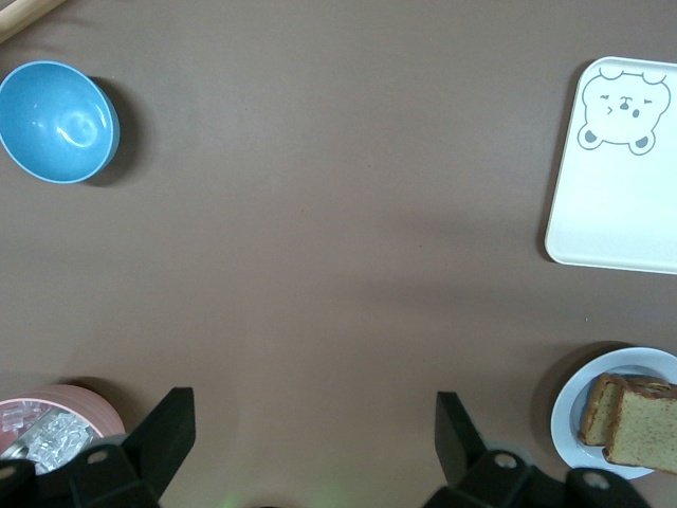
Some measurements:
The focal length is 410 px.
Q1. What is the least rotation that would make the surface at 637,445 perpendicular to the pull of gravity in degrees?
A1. 17 degrees

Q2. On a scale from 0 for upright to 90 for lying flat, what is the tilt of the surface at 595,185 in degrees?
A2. 90 degrees

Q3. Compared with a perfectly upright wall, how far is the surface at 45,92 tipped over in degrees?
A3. 54 degrees

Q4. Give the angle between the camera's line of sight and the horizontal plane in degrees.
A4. 78 degrees

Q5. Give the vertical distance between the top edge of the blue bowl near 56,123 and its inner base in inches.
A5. 1.4 in

